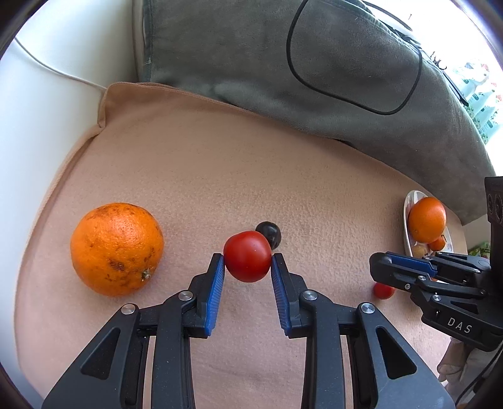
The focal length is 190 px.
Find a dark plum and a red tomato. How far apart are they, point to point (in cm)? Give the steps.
Dark plum: pixel (271, 233), depth ≈ 15.7 cm
Red tomato: pixel (247, 252), depth ≈ 11.2 cm
Offset in the image plane ≈ 2.0 cm
Depth offset = 15.7 − 11.2 = 4.5 cm
Distance = √(offset in the image plane² + depth offset²) = √(2.0² + 4.5²) = 4.9 cm
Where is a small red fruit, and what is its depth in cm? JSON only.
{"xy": [384, 290], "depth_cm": 15.3}
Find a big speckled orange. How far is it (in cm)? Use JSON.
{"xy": [116, 249], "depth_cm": 8.9}
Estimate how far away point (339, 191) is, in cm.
21.6
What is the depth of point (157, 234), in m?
0.121
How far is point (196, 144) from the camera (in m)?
0.202
